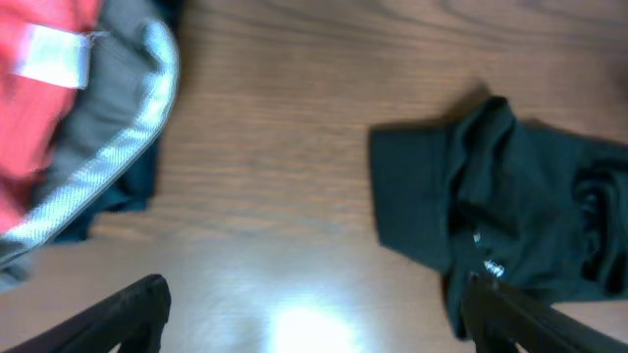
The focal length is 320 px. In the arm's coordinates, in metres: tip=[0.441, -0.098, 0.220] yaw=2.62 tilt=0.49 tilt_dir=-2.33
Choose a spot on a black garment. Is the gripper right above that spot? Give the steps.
Black garment: pixel (500, 191)
Going straight down, the gripper lands at: (286, 214)
Error right in the image: about 0.206 m
Error up in the image: about 0.026 m
Image right, in the arm's axes = (cos(yaw), sin(yaw)) = (cos(2.62), sin(2.62)) = (-0.867, 0.498)
Image up, in the arm's axes = (-sin(yaw), cos(yaw)) = (-0.498, -0.867)
Move = error right * image right + error up * image up = 0.206 * (-0.867, 0.498) + 0.026 * (-0.498, -0.867) = (-0.192, 0.080) m
Goal = tip + move = (0.441, -0.098) + (-0.192, 0.080) = (0.249, -0.018) m
Length of the move = sqrt((-0.192)^2 + 0.080^2) = 0.208 m
Lined up (within 0.02 m)? 0.208 >= 0.02, so no
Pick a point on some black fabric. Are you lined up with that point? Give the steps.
Black fabric: pixel (125, 197)
Going straight down, the gripper lands at: (286, 214)
Error right in the image: about -0.138 m
Error up in the image: about 0.018 m
Image right, in the arm's axes = (cos(yaw), sin(yaw)) = (cos(2.62), sin(2.62)) = (-0.867, 0.498)
Image up, in the arm's axes = (-sin(yaw), cos(yaw)) = (-0.498, -0.867)
Move = error right * image right + error up * image up = -0.138 * (-0.867, 0.498) + 0.018 * (-0.498, -0.867) = (0.111, -0.084) m
Goal = tip + move = (0.441, -0.098) + (0.111, -0.084) = (0.552, -0.182) m
Length of the move = sqrt(0.111^2 + (-0.084)^2) = 0.139 m
Lined up (within 0.02 m)? 0.139 >= 0.02, so no
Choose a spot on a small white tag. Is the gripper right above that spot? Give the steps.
Small white tag: pixel (53, 63)
Going straight down, the gripper lands at: (286, 214)
Error right in the image: about -0.149 m
Error up in the image: about 0.103 m
Image right, in the arm's axes = (cos(yaw), sin(yaw)) = (cos(2.62), sin(2.62)) = (-0.867, 0.498)
Image up, in the arm's axes = (-sin(yaw), cos(yaw)) = (-0.498, -0.867)
Move = error right * image right + error up * image up = -0.149 * (-0.867, 0.498) + 0.103 * (-0.498, -0.867) = (0.078, -0.164) m
Goal = tip + move = (0.441, -0.098) + (0.078, -0.164) = (0.519, -0.262) m
Length of the move = sqrt(0.078^2 + (-0.164)^2) = 0.182 m
Lined up (within 0.02 m)? 0.182 >= 0.02, so no
